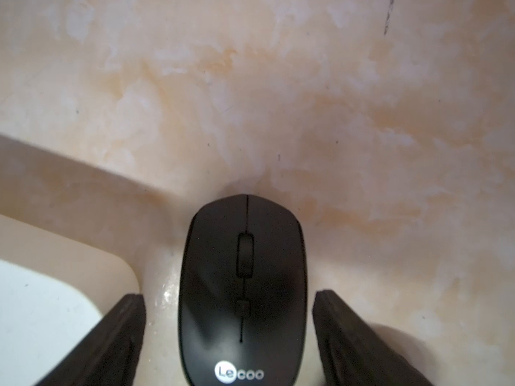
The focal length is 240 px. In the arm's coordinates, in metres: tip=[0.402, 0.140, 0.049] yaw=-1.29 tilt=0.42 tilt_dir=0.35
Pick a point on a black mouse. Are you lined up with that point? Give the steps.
Black mouse: at (241, 304)
Where the gripper would land: (226, 312)
Gap right in the picture ≈ 0.006 m
Gap up in the picture ≈ 0.002 m
Picture right, in the arm's axes = (cos(yaw), sin(yaw)) = (cos(-1.29), sin(-1.29)) = (0.277, -0.961)
Picture up, in the arm's axes = (-sin(yaw), cos(yaw)) = (0.961, 0.277)
Move = gap right × picture right + gap up × picture up = 0.006 × (0.277, -0.961) + 0.002 × (0.961, 0.277) = (0.004, -0.005) m
New position = tip + move = (0.402, 0.140) + (0.004, -0.005) = (0.406, 0.135) m
Length of the move = √(0.004² + (-0.005)²) = 0.006 m
Lined up (within 0.02 m)? 0.006 < 0.02, so yes
